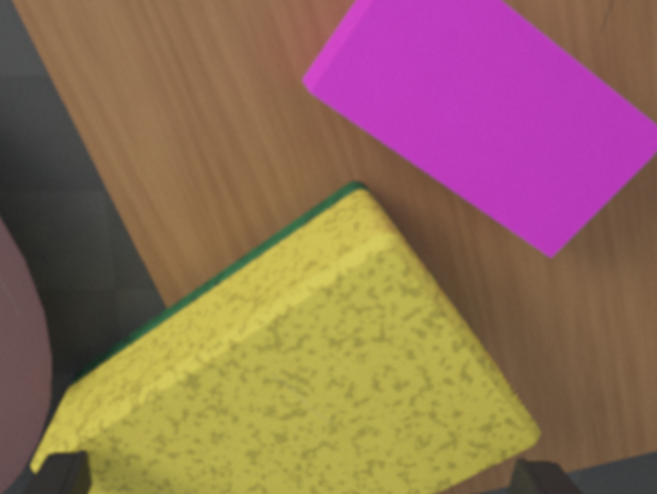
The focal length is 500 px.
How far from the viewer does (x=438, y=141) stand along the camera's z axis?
10.4cm

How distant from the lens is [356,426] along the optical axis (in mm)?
114

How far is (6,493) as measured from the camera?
157 mm

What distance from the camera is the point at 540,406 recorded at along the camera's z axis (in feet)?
0.538

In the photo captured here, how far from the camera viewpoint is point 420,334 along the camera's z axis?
105mm

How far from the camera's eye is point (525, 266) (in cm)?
14.2
